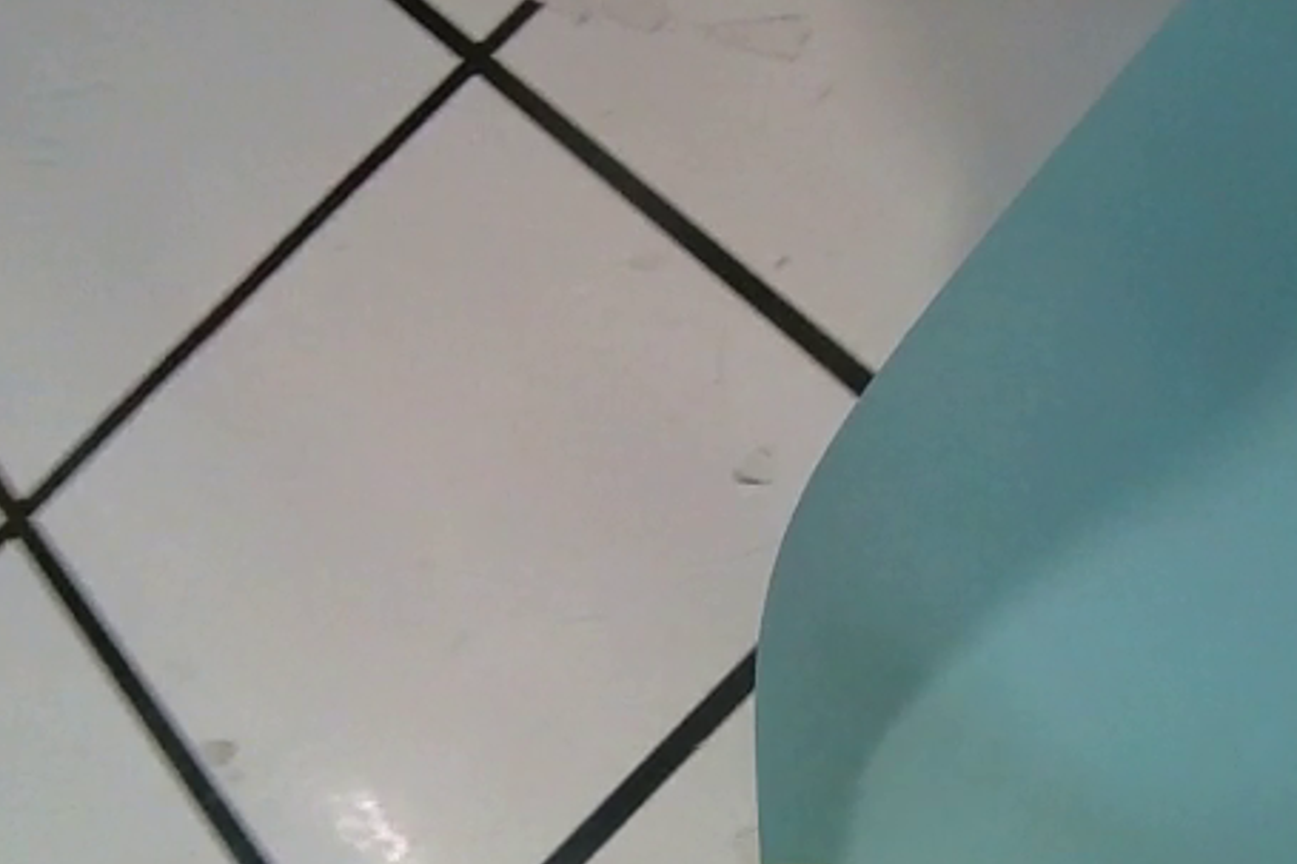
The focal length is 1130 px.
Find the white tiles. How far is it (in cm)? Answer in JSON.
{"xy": [340, 483], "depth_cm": 15.9}
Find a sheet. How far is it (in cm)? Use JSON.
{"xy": [1249, 543], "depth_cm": 12.4}
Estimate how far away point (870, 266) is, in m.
0.148
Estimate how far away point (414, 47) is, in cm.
17.8
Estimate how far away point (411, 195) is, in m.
0.170
